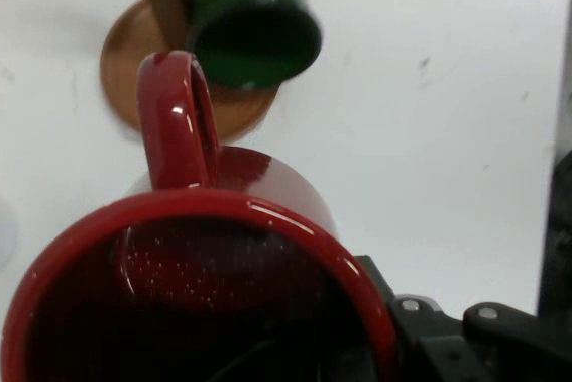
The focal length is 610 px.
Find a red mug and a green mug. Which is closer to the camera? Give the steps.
Red mug: at (106, 324), depth: about 18.6 cm
Green mug: at (254, 36), depth: about 39.2 cm
Comparison: 18.6 < 39.2
Closer to the camera: red mug
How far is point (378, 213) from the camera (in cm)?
45.9
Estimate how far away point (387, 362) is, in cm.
14.0
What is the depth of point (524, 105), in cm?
46.7
